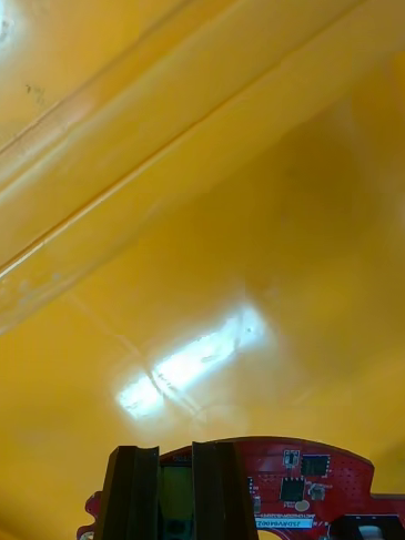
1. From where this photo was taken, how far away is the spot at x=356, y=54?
9.5 centimetres
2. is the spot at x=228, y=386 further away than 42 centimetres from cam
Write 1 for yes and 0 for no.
0
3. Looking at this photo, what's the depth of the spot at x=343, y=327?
22.0 centimetres
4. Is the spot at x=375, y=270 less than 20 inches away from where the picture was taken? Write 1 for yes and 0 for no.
1
